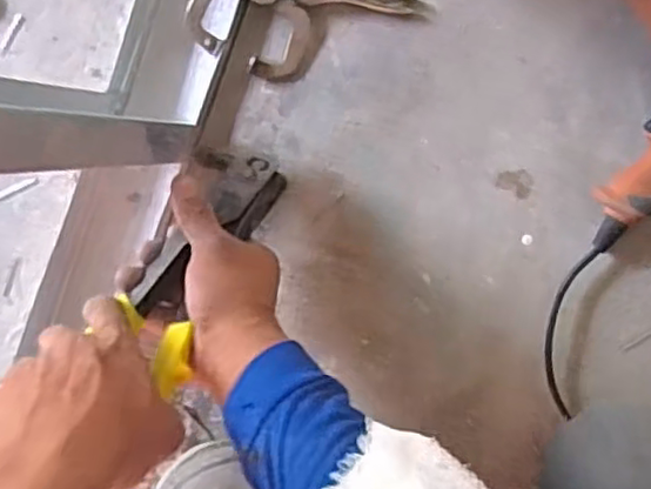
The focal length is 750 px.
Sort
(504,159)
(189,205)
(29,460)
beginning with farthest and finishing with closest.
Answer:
(504,159)
(189,205)
(29,460)

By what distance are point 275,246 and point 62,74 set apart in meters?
0.218

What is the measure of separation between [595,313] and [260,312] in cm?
27.0

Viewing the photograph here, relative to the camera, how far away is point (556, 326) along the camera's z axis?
594mm

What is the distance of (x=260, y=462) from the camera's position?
17.48 inches

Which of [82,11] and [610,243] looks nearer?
[610,243]

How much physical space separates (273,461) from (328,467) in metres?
0.041

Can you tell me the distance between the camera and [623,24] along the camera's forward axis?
0.546m

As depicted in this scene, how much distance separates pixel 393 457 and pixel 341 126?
0.956 ft

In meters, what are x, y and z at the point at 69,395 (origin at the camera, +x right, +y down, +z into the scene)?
(-0.134, 0.080, 0.434)

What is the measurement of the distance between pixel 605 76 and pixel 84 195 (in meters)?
0.426

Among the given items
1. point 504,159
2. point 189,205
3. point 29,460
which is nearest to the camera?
point 29,460

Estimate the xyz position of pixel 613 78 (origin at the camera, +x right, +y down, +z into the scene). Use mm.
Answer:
(226, -131, 561)

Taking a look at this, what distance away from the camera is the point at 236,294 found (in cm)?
50.4

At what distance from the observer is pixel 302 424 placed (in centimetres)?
43.5

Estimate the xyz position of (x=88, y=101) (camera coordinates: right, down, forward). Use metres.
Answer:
(-0.180, -0.111, 0.611)

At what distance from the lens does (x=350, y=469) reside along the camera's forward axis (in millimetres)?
404

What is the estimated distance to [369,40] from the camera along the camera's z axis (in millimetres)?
588

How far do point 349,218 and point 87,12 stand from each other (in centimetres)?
26.4

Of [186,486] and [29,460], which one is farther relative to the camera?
[186,486]

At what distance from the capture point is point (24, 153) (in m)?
0.396

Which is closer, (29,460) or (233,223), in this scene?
(29,460)

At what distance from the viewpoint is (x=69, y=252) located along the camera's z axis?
64.3cm
